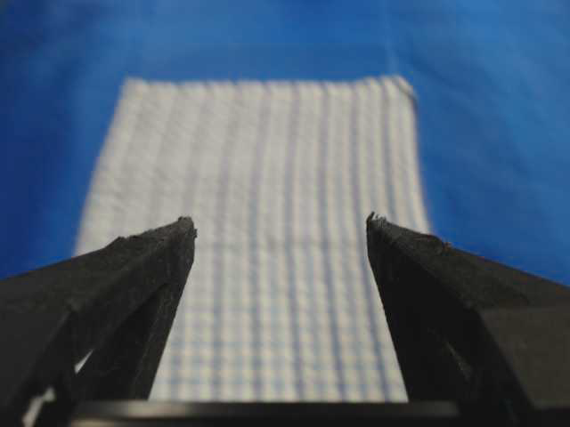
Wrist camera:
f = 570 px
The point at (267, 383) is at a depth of 0.357m.
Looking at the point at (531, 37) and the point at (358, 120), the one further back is the point at (531, 37).
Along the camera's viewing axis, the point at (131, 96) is 0.534m out.
